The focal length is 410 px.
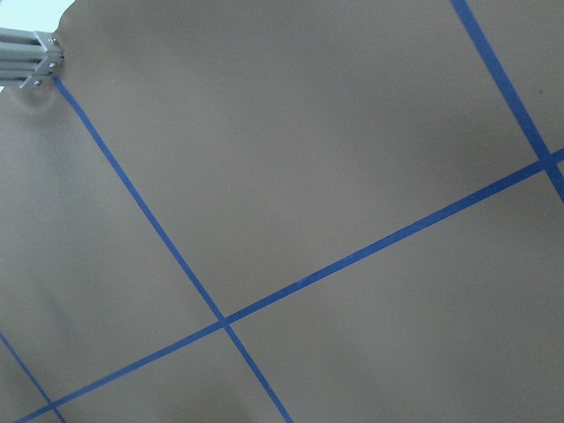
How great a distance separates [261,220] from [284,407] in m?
0.252

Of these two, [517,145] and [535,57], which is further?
[517,145]

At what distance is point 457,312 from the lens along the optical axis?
41.9cm

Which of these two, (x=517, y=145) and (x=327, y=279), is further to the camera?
(x=327, y=279)

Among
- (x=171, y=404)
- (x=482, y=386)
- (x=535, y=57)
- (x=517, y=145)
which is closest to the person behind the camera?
(x=535, y=57)

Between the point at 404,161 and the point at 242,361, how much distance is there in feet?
1.059

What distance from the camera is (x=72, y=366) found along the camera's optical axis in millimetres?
630

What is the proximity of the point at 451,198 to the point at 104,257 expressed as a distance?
43.8 centimetres

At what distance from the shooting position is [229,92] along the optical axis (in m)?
0.430

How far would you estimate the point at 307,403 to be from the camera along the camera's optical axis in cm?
50.9

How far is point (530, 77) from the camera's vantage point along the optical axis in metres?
0.343

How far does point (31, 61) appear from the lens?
1.480 ft

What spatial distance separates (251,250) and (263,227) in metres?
0.033

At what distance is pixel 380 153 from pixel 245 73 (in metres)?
0.160

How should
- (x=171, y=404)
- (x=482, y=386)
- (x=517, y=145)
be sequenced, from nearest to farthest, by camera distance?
1. (x=517, y=145)
2. (x=482, y=386)
3. (x=171, y=404)

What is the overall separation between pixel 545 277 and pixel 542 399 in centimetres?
13.7

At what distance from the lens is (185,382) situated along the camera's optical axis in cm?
56.4

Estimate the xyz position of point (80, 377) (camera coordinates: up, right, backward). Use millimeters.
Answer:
(-261, -314, -631)

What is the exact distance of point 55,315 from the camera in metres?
0.609

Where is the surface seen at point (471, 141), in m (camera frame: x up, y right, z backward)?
(0.063, 0.173, -0.371)

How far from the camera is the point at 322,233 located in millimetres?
441

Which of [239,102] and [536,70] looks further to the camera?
[239,102]

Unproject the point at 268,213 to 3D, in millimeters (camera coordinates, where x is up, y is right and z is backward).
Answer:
(-4, -16, -454)
